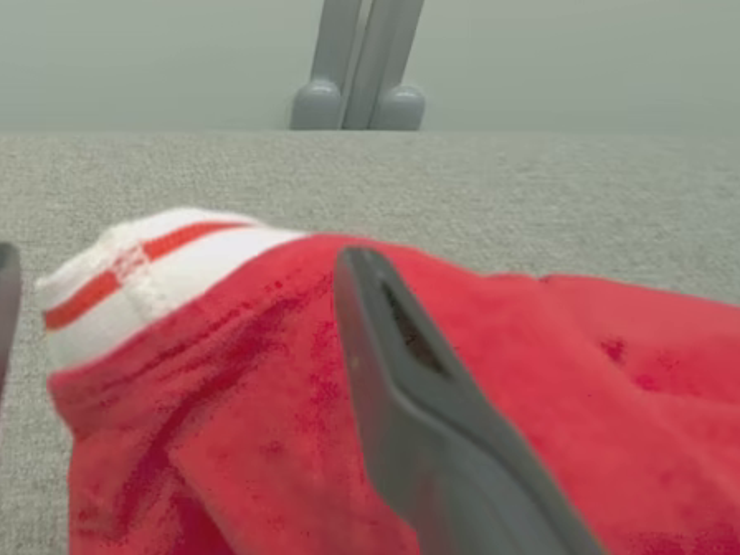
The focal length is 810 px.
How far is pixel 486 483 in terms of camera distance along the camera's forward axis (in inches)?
3.15

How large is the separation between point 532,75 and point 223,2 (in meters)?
0.27

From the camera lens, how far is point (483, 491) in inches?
3.11

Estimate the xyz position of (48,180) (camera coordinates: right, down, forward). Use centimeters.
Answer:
(-12.3, -3.8, 29.5)

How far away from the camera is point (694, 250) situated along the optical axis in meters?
0.34

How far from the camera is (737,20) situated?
746 millimetres

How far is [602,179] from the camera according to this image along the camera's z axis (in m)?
0.38

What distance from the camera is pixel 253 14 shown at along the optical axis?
62.1 centimetres

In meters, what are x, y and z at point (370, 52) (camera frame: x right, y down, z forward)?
(0.001, -0.185, 0.671)

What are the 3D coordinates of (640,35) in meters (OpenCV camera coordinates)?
(0.216, -0.201, 0.726)

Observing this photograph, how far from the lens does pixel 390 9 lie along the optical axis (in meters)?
0.65

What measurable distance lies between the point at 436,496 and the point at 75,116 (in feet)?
2.02

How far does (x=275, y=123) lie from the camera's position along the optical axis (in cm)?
68.8

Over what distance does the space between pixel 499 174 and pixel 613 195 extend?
0.04m

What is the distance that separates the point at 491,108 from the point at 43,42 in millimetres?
384

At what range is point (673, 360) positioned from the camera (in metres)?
0.21
